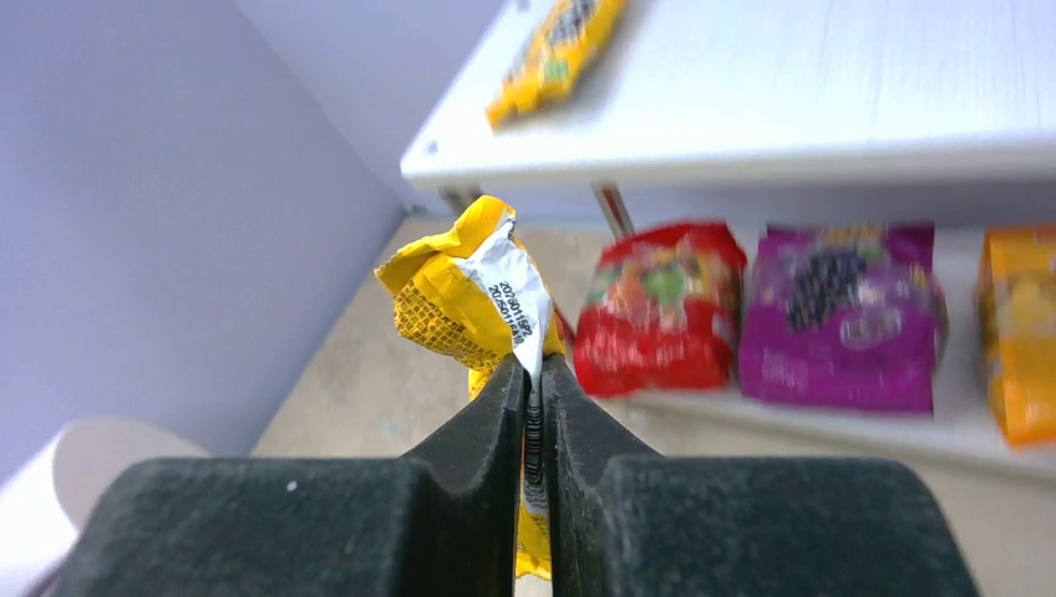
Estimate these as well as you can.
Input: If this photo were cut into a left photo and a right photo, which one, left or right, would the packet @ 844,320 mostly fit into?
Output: right
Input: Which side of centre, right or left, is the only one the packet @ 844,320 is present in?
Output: right
